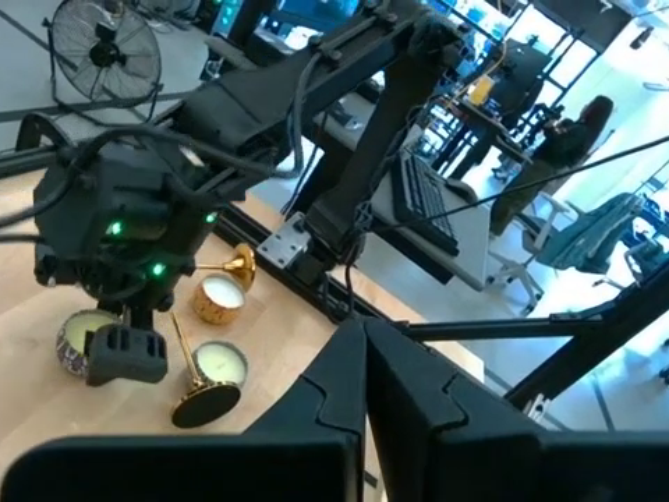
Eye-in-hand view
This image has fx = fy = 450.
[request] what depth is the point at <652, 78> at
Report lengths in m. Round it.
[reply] 4.58 metres
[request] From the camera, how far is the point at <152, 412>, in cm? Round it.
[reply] 41 centimetres
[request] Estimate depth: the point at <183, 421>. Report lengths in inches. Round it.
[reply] 16 inches
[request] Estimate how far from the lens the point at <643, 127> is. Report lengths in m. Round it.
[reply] 4.60 metres
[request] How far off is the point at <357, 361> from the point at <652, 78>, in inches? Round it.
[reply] 227 inches
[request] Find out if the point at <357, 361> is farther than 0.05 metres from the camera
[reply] Yes
